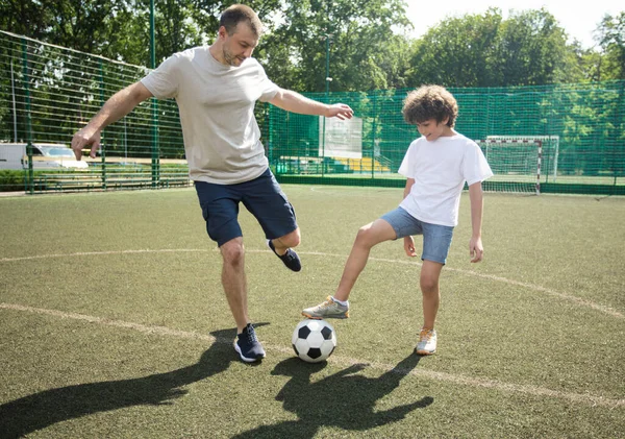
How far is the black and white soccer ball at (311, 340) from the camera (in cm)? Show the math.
Opposite edges: (291, 340), (336, 340)
Real size ≈ 27.0 cm
Size in the image = 336 − 291 = 45 px
Focal length ≈ 530 px
Distance = focal length × real size ÷ size in the image = 530 × 27.0 ÷ 45 = 318.0 cm
